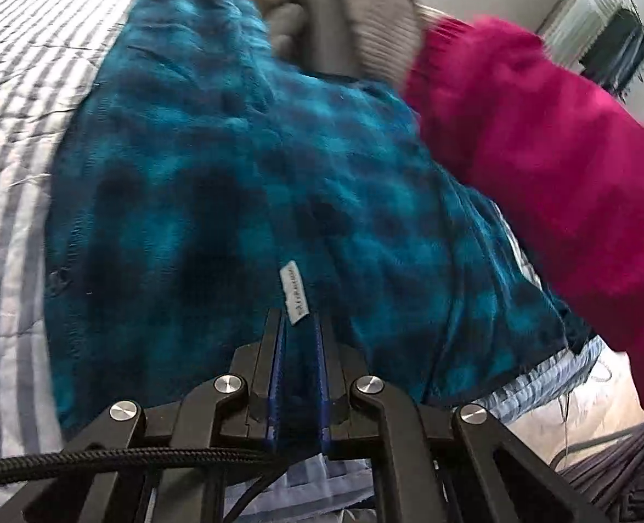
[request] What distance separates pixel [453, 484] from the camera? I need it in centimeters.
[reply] About 6.1 centimeters
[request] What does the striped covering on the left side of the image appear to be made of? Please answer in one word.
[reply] Fabric
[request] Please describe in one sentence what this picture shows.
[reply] A black two-jawed gripper is positioned at a teal and dark plaid piece of fabric with a small white tag, which lies on striped bedding while an arm in a magenta sleeve extends in from the right.
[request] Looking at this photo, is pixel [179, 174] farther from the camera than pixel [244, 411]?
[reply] Yes
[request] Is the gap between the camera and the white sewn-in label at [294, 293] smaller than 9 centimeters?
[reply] No
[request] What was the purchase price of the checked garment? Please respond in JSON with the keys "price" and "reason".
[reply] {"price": null, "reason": "The purchase price cannot be determined from the photo."}
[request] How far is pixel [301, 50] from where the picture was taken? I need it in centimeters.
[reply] About 13.1 centimeters
